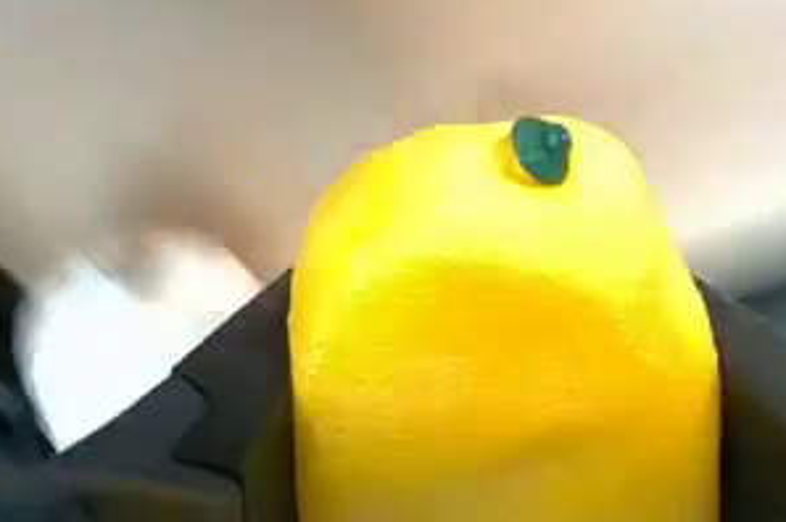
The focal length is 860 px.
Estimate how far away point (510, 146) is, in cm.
8.3
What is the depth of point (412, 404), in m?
0.073
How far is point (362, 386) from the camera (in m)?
0.074
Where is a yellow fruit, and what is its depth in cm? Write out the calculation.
Location: (507, 386)
Edges: (294, 373), (716, 373)
Size in pixels = 716 - 294 = 422 px
Real size ≈ 3.7 cm
Depth = focal length · real size / size in pixels = 860 · 3.7 / 422 = 7.5 cm
